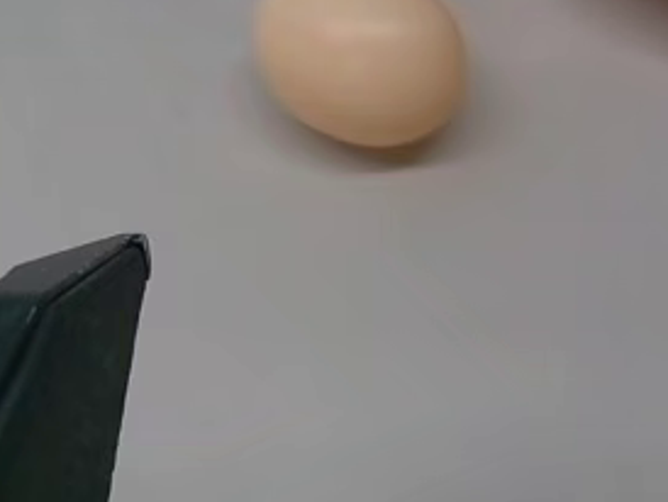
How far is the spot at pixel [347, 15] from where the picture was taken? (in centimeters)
19.1 centimeters.
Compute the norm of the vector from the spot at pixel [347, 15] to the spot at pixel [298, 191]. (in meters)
0.038 meters.
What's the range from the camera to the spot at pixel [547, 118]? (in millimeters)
214 millimeters.
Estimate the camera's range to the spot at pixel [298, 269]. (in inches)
7.6 inches.
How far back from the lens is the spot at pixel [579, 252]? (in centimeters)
19.2 centimeters.
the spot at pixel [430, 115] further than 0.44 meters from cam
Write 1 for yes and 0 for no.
0
